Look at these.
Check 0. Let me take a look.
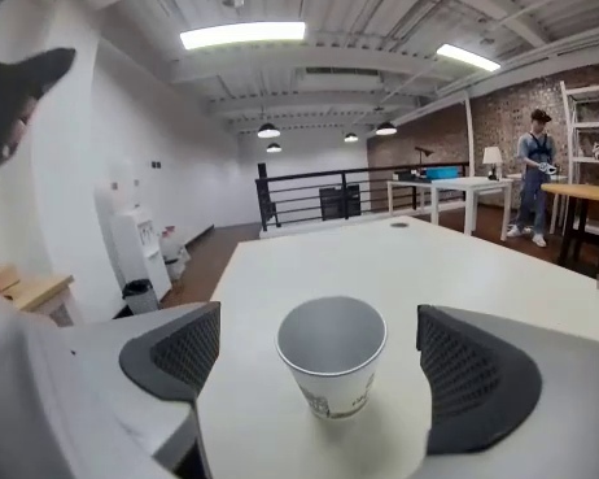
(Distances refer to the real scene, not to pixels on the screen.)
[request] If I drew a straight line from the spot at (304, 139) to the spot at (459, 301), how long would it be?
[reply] Approx. 18.4 ft.
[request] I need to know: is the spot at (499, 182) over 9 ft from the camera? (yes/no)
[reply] No.
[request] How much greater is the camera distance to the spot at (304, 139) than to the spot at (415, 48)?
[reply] Approx. 10.5 ft.
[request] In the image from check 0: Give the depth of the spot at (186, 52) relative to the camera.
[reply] Approx. 5.6 ft.
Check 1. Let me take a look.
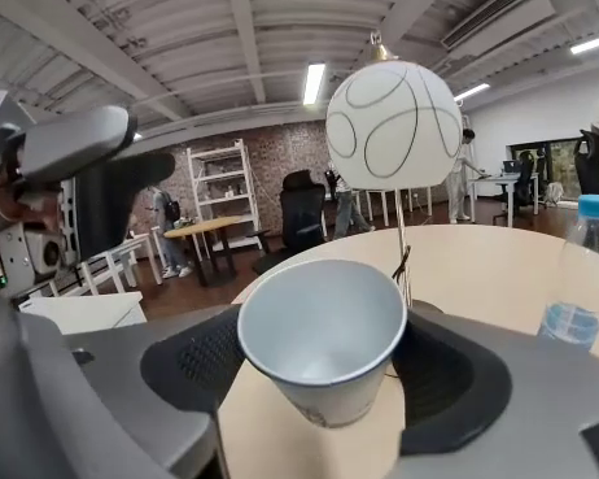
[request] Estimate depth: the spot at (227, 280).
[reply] Approx. 8.4 ft.
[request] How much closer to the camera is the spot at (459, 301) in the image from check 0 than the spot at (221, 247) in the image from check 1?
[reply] 11.5 ft.
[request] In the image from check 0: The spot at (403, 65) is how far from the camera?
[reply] Approx. 7.0 ft.
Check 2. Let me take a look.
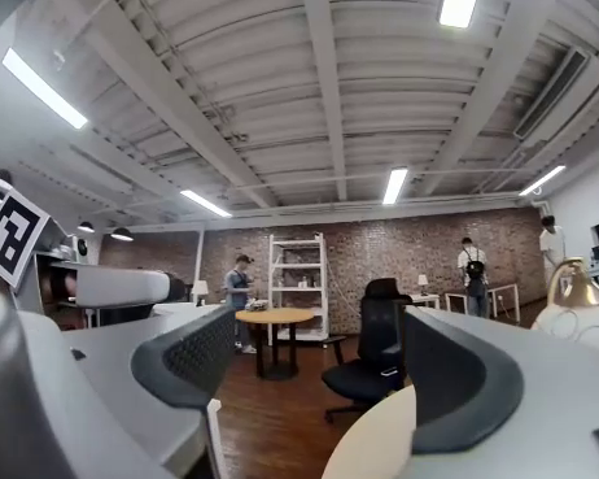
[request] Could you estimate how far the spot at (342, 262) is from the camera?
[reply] Approx. 13.1 ft.
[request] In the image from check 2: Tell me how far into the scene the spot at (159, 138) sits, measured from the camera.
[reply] Approx. 7.4 ft.
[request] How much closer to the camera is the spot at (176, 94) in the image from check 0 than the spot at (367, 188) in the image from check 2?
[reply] 4.4 ft.
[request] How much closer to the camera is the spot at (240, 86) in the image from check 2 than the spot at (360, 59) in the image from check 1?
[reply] 2.0 ft.
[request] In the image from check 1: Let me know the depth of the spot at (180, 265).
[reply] Approx. 9.6 ft.
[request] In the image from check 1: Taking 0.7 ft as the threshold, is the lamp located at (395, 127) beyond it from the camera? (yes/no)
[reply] No.
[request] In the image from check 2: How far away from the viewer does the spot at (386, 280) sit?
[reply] Approx. 5.2 ft.
